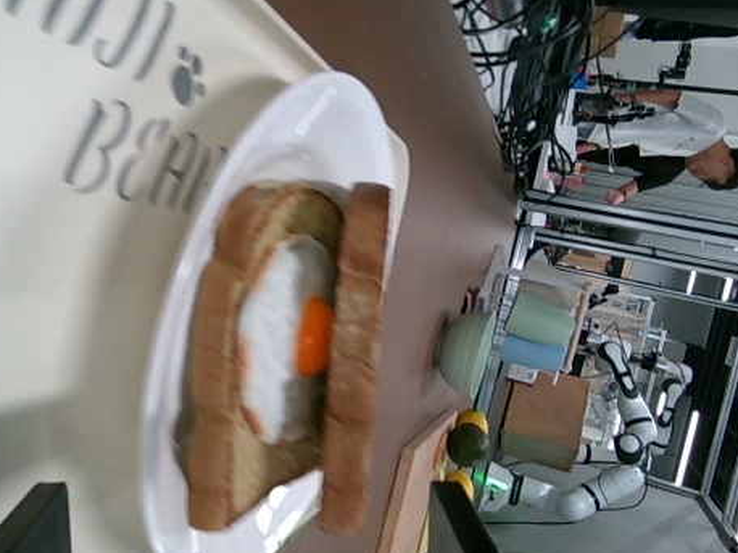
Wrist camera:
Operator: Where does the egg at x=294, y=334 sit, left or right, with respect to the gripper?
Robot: The answer is right.
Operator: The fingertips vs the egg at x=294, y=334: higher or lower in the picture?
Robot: In the picture, the fingertips appear lower than the egg at x=294, y=334.
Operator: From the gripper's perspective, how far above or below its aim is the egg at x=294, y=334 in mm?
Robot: Jog 24 mm up.
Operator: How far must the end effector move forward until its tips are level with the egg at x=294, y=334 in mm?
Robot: That'd be 94 mm.
